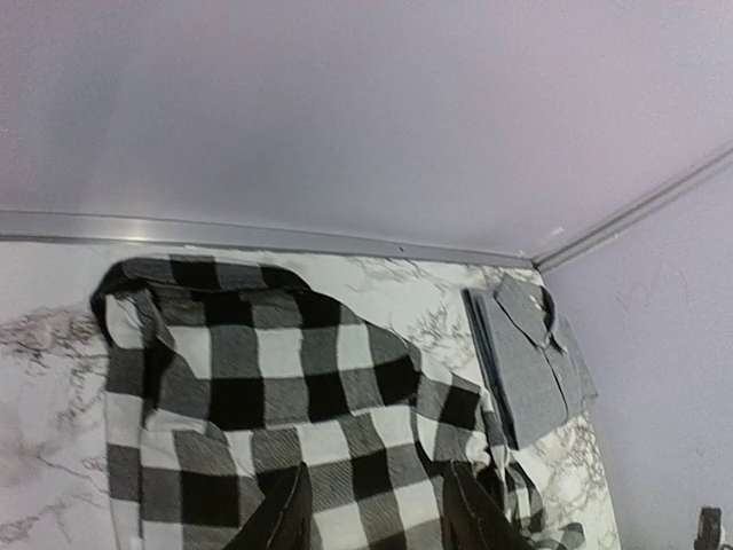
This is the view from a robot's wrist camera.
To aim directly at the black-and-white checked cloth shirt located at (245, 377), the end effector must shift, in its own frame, down.
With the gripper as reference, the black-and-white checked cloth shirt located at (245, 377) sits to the left.
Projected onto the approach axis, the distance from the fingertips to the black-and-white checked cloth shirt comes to 0.149 meters.
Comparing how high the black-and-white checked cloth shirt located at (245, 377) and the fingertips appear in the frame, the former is higher.
